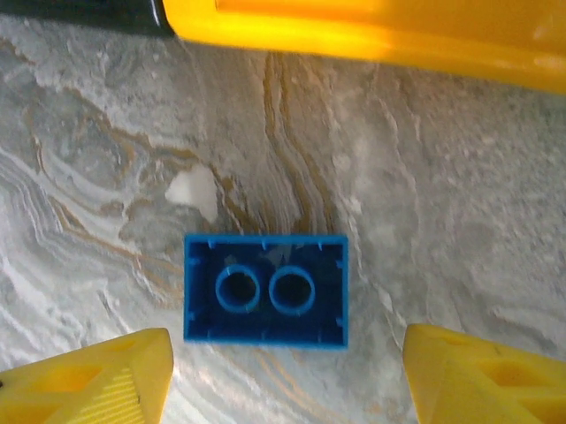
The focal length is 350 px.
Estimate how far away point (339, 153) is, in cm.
12.0
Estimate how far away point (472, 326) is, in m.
0.11
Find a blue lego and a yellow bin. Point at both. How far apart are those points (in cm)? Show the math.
Blue lego: at (258, 289), depth ≈ 10.0 cm
Yellow bin: at (501, 40), depth ≈ 8.0 cm
Offset across the image ≈ 8.6 cm
Depth offset = 10.0 - 8.0 = 2.0 cm
Total distance = √(offset across the image² + depth offset²) = √(8.6² + 2.0²) = 8.8 cm
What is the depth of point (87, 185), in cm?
13.3
